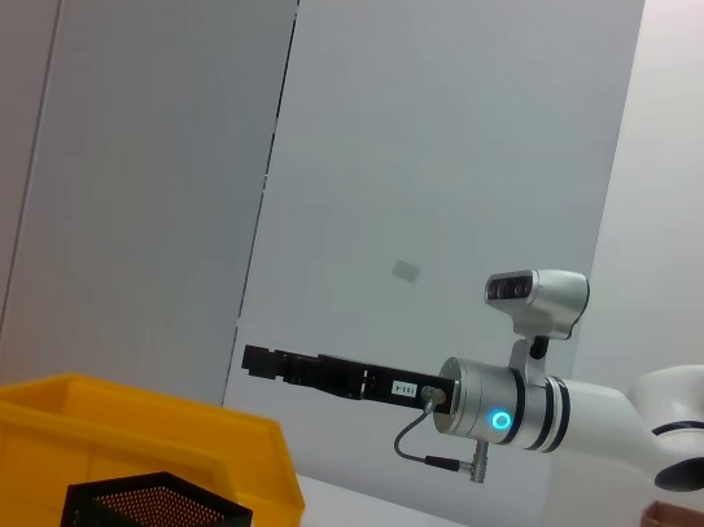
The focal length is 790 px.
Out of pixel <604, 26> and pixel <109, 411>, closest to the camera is pixel <109, 411>.
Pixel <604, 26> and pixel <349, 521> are 60.0cm apart.
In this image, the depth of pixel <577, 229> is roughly 89.1cm.
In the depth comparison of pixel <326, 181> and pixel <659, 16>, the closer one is pixel <326, 181>.
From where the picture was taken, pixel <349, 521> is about 78.9cm away.
